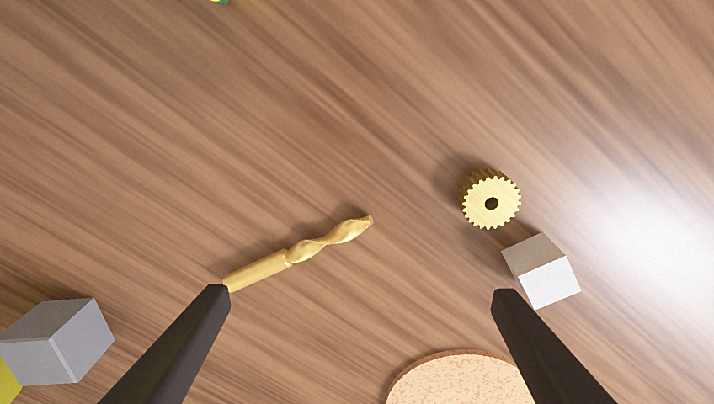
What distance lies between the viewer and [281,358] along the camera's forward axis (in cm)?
21.1

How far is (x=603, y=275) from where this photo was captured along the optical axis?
0.182m

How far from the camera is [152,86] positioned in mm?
150

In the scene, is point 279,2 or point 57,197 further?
point 57,197

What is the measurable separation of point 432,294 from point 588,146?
102 mm

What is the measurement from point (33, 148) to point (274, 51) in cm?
12.3

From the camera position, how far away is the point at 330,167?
6.39 inches

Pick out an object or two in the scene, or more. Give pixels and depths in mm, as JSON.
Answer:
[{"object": "gear", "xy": [484, 189], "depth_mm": 153}, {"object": "block", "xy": [55, 342], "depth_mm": 170}, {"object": "cube", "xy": [541, 270], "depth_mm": 156}]

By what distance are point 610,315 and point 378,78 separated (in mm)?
178

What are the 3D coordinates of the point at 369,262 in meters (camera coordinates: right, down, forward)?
(0.006, 0.031, 0.182)

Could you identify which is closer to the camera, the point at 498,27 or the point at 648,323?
the point at 498,27

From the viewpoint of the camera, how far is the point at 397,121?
0.503 feet

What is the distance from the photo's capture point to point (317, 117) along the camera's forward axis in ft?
0.503

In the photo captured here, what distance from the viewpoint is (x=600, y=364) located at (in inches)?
8.14

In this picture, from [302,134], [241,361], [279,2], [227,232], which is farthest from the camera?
[241,361]

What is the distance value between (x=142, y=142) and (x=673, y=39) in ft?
0.742

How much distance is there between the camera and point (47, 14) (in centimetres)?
14.0

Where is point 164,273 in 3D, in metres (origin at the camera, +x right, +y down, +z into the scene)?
(-0.103, 0.039, 0.188)
